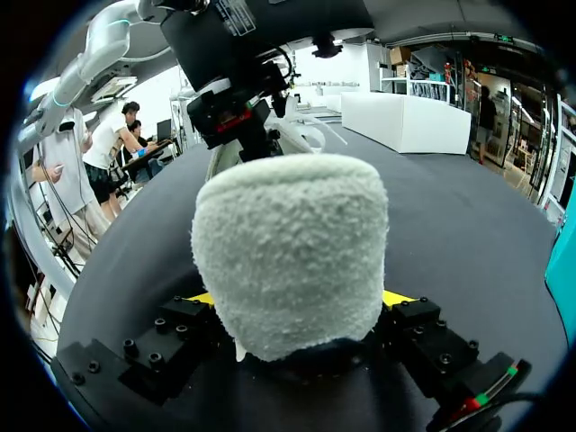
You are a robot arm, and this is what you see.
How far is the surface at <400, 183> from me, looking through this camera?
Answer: Roughly 26.3 cm.
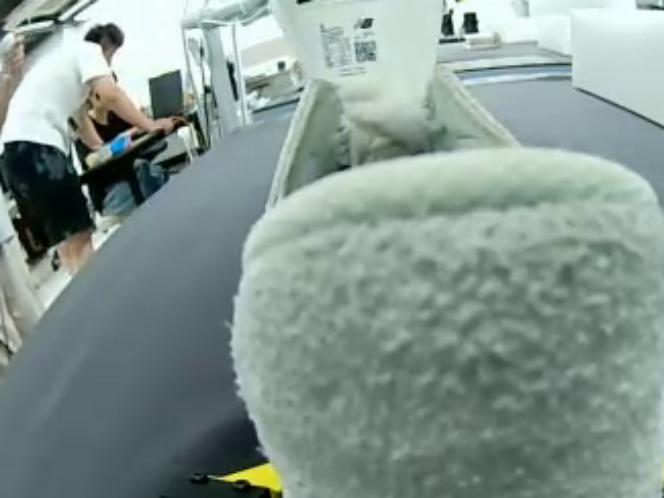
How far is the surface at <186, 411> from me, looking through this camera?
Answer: Roughly 18.7 cm.
